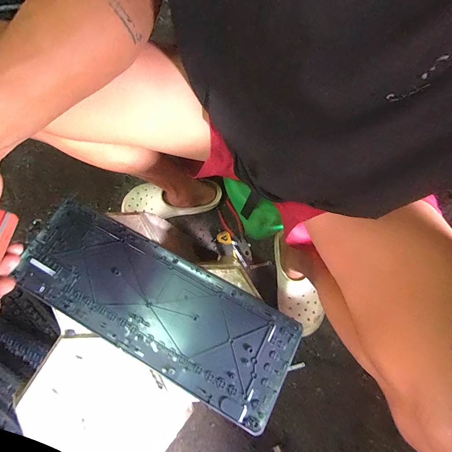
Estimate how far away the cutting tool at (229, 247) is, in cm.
66.5
